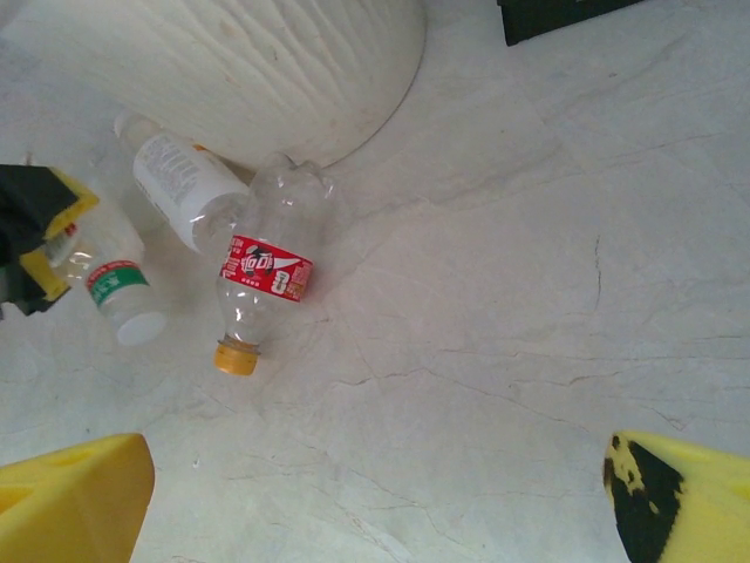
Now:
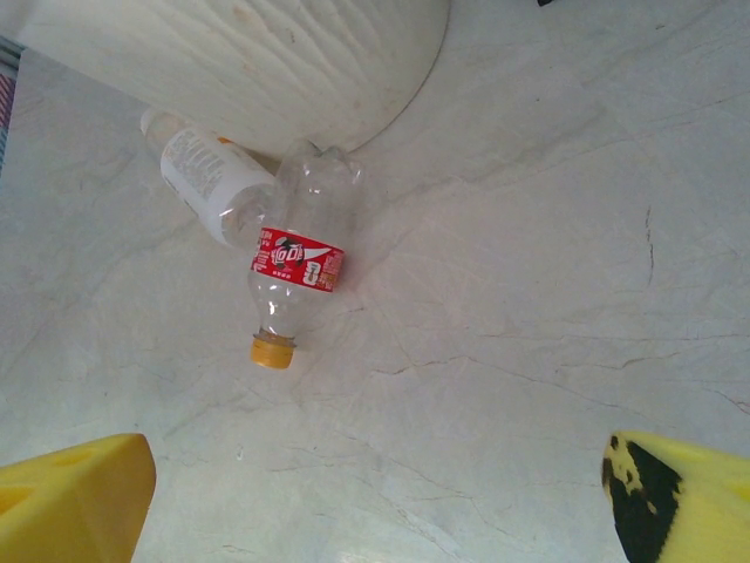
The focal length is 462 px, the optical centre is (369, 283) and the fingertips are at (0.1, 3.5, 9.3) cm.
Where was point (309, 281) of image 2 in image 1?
[277, 290]
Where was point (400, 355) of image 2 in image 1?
[362, 367]
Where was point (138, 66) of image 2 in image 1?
[121, 69]
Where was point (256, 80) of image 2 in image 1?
[236, 92]
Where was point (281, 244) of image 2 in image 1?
[252, 252]
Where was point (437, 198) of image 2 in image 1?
[405, 217]
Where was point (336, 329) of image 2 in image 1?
[301, 338]
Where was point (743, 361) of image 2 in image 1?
[676, 382]
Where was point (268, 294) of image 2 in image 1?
[236, 301]
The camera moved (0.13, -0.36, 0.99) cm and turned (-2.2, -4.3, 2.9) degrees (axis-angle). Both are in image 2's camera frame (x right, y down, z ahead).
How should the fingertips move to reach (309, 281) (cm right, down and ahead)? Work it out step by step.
In image 1: (277, 290)
Lens distortion: small
Corrected for the turn = (277, 290) rotated by (2.2, 4.3, -2.9) degrees = (313, 276)
Shift in y = 276 - 281 = -5 px, too small to triangulate
Depth by eye ≈ 30.7 cm
Right of the camera = (x - centre x) · depth / focal length = (309 - 369) · 30.7 / 462 = -4.0 cm
Down from the camera = (y - centre y) · depth / focal length = (281 - 283) · 30.7 / 462 = -0.1 cm
Offset = (right, down, depth) - fingertips = (-4.0, -0.1, 30.7) - (0.1, 3.5, 9.3) = (-4.1, -3.6, 21.4) cm
Between the fingers? no
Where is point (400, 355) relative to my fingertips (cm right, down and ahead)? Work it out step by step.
In image 1: (362, 367)
Lens distortion: small
Corrected for the turn = (362, 367) rotated by (2.2, 4.3, -2.9) degrees = (400, 348)
Shift in y = 348 - 355 = -7 px, too small to triangulate
Depth by eye ≈ 31.7 cm
Right of the camera = (x - centre x) · depth / focal length = (400 - 369) · 31.7 / 462 = 2.1 cm
Down from the camera = (y - centre y) · depth / focal length = (355 - 283) · 31.7 / 462 = 4.9 cm
Offset = (right, down, depth) - fingertips = (2.1, 4.9, 31.7) - (0.1, 3.5, 9.3) = (2.0, 1.4, 22.4) cm
Between the fingers? no
